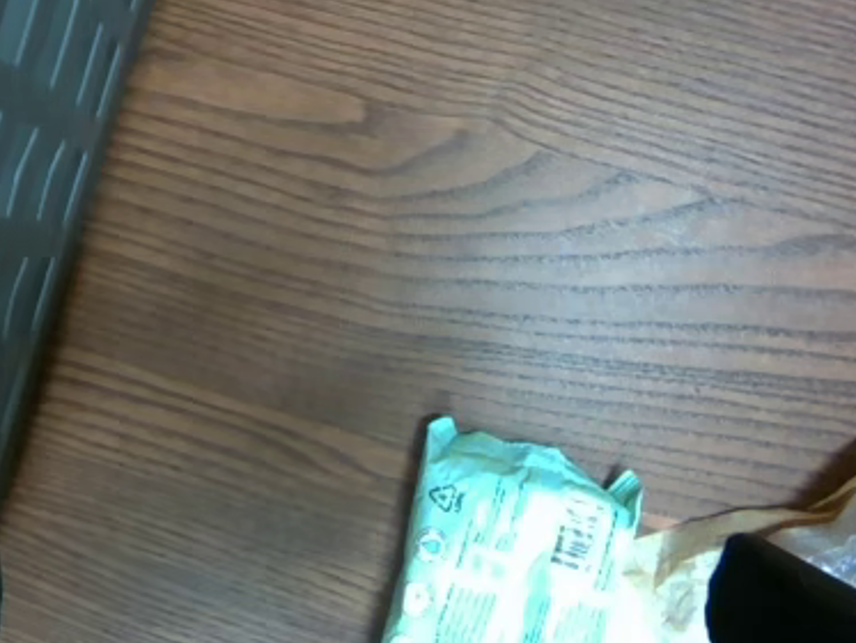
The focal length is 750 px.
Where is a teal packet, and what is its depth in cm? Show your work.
Pixel: (519, 536)
Edges: (403, 565), (607, 612)
Span in pixels = √((607 - 403)² + (612 - 565)²) = 209 px
Physical span ≈ 7.1 cm
Distance = focal length · physical span / span in pixels = 750 · 7.1 / 209 = 25.5 cm
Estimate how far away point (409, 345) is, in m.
0.282
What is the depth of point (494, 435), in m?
0.280
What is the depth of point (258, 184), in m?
0.284
